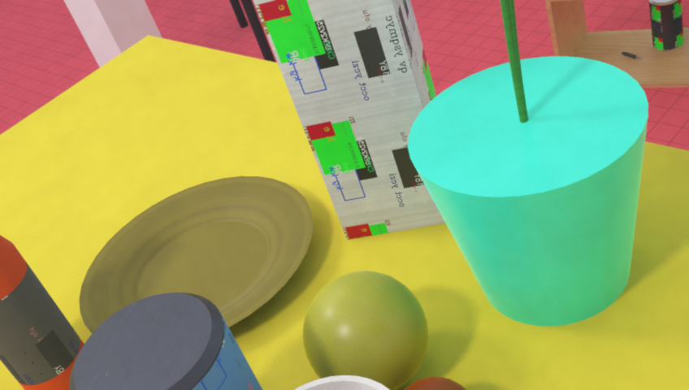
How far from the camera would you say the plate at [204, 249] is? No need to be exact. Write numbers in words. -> Six hundred two millimetres.
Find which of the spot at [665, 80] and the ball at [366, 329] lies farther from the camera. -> The spot at [665, 80].
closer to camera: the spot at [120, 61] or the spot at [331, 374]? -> The spot at [331, 374].
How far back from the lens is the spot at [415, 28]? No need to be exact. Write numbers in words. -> Five hundred thirty millimetres.
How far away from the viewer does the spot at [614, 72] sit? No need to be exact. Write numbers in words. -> Four hundred thirty-seven millimetres.
